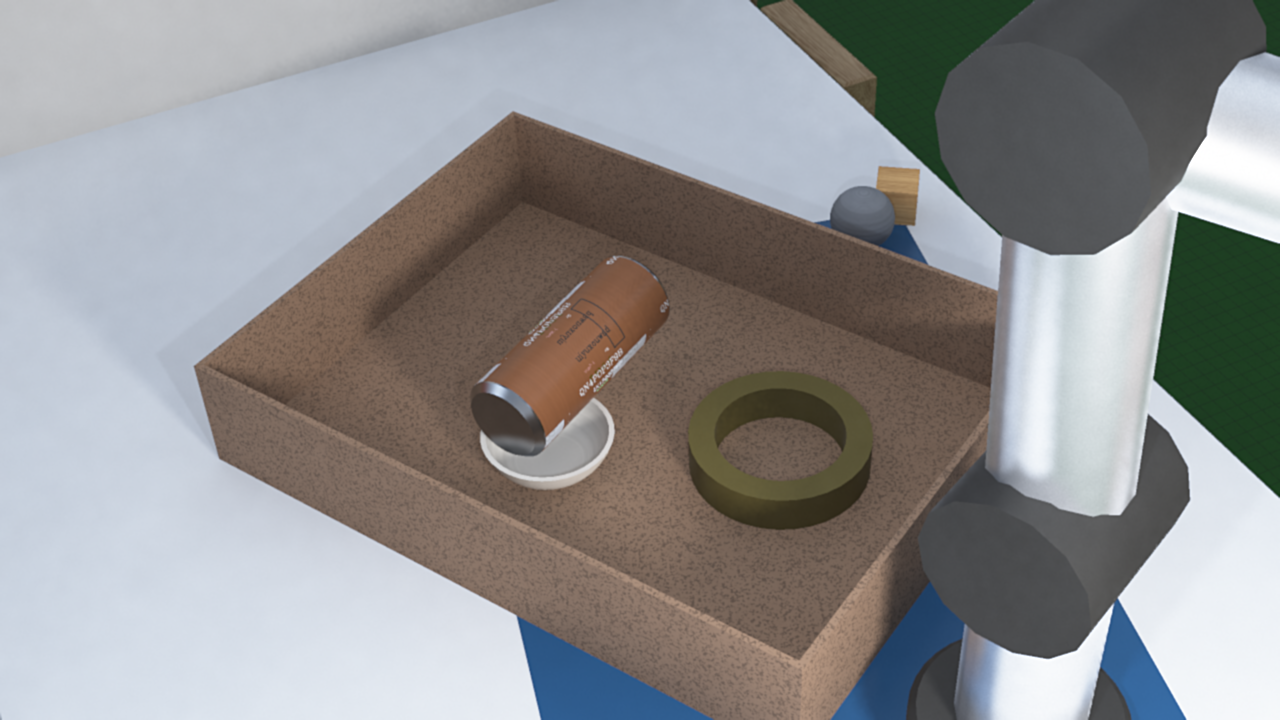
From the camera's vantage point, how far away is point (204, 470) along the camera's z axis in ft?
3.452

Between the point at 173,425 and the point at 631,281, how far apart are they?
296 mm

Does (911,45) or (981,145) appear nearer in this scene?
(981,145)

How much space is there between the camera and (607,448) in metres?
1.013

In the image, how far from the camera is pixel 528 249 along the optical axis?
1.193m

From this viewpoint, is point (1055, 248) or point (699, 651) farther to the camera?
point (699, 651)

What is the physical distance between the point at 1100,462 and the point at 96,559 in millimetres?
579

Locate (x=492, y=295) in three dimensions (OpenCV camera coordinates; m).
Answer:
(-0.096, -0.042, 1.158)

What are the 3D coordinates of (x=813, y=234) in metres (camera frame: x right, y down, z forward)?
(0.106, -0.077, 1.087)

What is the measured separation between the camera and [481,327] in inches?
44.67

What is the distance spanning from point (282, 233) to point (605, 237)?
224 mm

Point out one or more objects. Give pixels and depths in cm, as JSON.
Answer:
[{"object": "can", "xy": [569, 356], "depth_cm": 100.1}]

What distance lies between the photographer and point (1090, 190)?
598mm

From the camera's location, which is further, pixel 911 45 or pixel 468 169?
pixel 911 45

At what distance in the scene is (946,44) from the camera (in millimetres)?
2945

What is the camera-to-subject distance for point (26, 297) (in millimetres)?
1179

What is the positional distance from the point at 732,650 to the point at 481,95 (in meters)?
0.612

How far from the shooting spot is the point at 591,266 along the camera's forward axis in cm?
117.7
